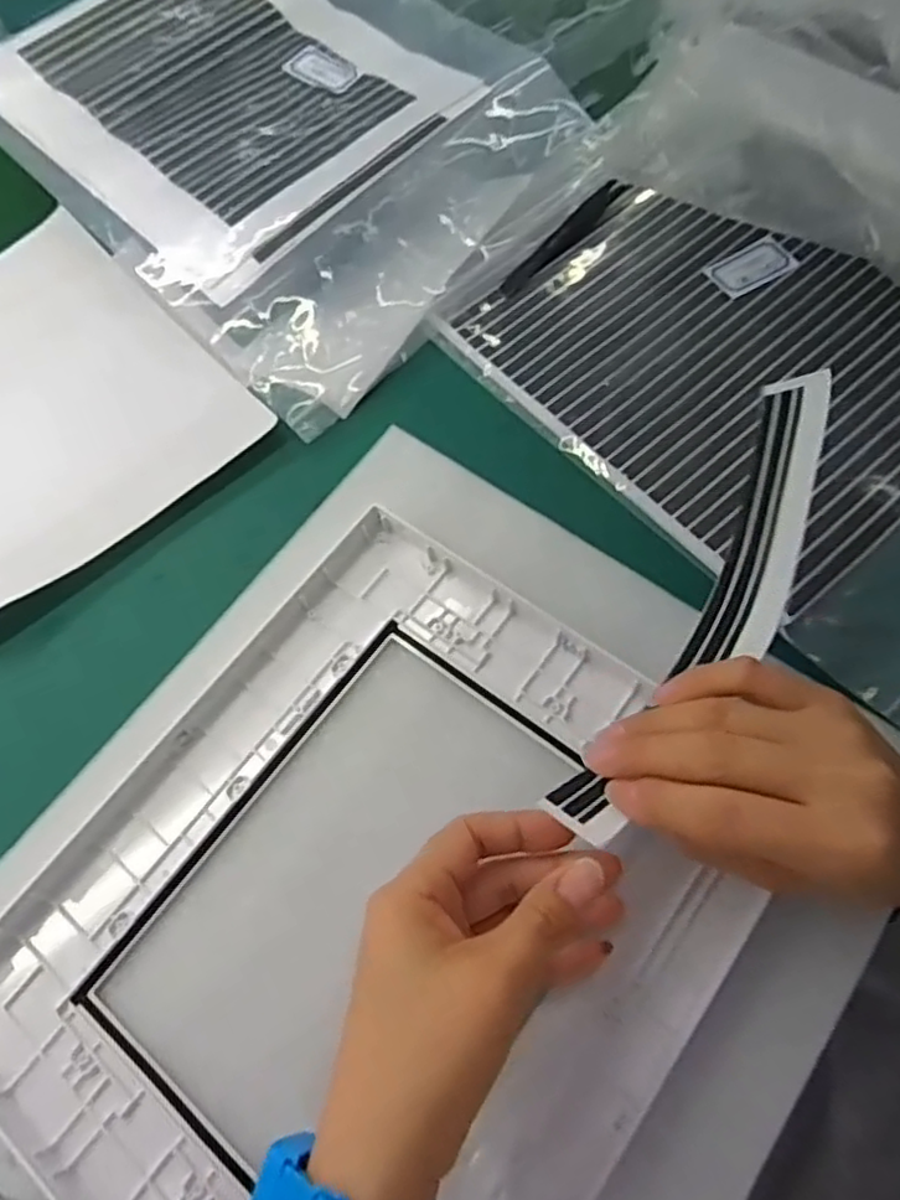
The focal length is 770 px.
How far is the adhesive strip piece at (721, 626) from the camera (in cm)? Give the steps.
Endpoints: (829, 370), (579, 838)
True size ≈ 22.2 cm
Size in the image = √((829 - 579)² + (838 - 370)²) = 531 px
Distance = focal length × true size / size in the image = 770 × 22.2 / 531 = 32.2 cm
